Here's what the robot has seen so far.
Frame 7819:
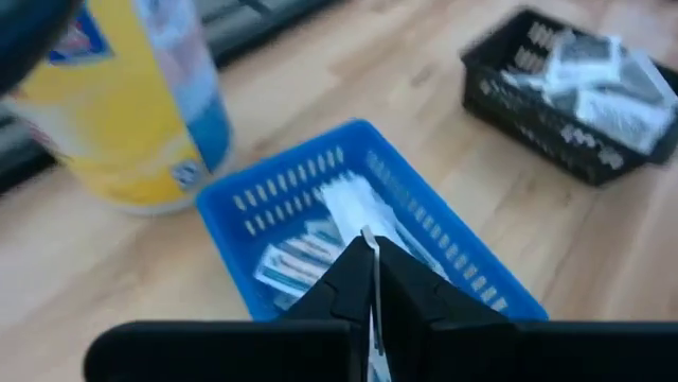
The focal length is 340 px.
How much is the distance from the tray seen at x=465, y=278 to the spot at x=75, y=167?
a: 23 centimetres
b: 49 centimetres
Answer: a
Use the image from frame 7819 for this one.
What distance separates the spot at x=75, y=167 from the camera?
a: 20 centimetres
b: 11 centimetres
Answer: a
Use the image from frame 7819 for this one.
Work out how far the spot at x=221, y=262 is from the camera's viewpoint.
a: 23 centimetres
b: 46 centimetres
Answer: a
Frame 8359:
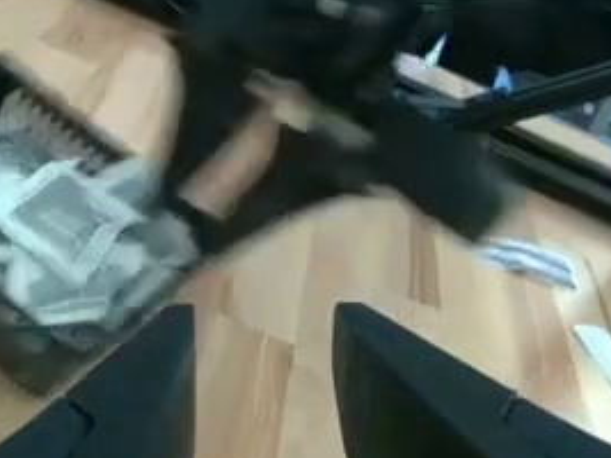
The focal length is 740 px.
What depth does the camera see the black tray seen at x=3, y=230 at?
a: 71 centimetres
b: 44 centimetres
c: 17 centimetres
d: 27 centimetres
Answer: d
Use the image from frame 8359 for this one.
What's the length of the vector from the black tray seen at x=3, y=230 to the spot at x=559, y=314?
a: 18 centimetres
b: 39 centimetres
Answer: b
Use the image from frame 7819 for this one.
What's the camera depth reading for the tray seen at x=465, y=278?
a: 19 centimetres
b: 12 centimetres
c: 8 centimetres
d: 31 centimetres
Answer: a
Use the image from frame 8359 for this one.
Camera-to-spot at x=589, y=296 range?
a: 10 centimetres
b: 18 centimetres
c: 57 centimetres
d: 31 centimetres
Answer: c
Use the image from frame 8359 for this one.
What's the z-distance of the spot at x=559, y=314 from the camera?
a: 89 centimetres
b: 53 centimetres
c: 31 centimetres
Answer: b
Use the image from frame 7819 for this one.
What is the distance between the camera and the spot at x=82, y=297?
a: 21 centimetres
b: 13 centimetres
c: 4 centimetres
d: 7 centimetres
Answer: a
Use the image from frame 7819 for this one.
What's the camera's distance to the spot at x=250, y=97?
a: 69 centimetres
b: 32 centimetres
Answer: b
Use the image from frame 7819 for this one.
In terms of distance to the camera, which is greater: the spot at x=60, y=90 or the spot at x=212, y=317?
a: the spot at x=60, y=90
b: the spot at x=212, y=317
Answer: b
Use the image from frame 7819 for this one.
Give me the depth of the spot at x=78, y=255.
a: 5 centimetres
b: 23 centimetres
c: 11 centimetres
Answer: b
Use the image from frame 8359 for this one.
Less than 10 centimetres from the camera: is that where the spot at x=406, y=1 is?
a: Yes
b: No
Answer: b
